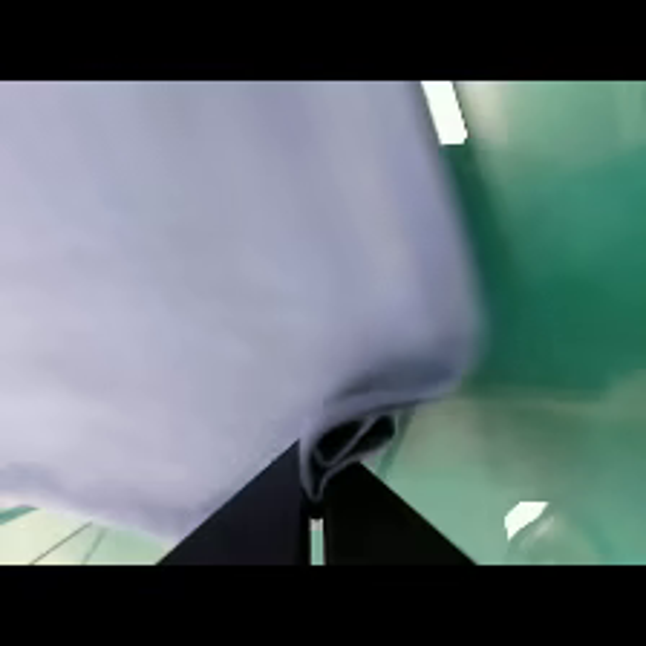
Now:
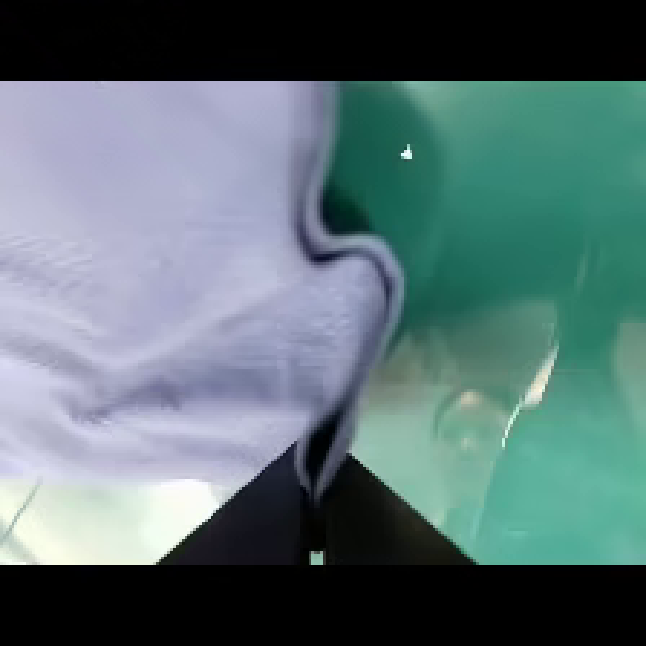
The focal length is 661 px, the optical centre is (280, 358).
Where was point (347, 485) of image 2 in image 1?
on the gripper
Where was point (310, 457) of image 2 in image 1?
on the gripper
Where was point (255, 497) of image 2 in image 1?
on the gripper
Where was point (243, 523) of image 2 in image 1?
on the gripper
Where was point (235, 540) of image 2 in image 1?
on the gripper
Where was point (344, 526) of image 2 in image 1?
on the gripper
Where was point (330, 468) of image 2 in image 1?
on the gripper
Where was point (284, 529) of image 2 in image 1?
on the gripper
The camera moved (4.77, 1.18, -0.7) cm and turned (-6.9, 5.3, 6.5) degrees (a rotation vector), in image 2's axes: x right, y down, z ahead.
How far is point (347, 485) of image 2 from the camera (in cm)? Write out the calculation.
Same point in image 1: it moves with the camera, so can't triangulate
Depth by eye ≈ 13.4 cm
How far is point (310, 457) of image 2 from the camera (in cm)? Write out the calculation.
Same point in image 1: it moves with the camera, so can't triangulate
Depth by eye ≈ 15.2 cm
